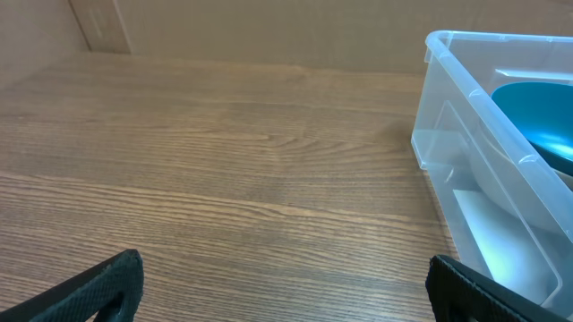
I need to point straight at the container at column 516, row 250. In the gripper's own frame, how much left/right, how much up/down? Shift 21.0 centimeters right and 11.7 centimeters down.
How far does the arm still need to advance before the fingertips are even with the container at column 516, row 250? Still 13.1 centimeters.
